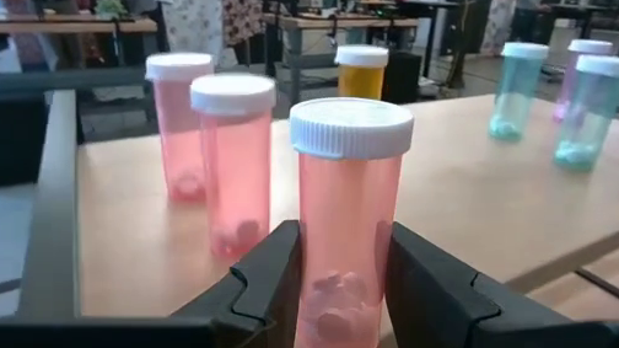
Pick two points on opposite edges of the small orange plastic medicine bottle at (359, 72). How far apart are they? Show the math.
Physical size ≈ 2.3 cm
Edges: (339, 72), (383, 72)
Size in the image = 383 - 339 = 44 px
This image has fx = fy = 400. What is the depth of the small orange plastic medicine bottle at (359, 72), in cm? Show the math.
Distance from the camera = focal length × physical size / size in the image = 400 × 2.3 / 44 = 20.9 cm
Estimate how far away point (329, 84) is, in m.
3.296
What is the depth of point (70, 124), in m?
0.171
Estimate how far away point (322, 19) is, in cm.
290.9
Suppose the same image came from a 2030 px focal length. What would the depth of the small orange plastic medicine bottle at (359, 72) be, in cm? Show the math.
Distance from the camera = focal length × physical size / size in the image = 2030 × 2.3 / 44 = 106.1 cm
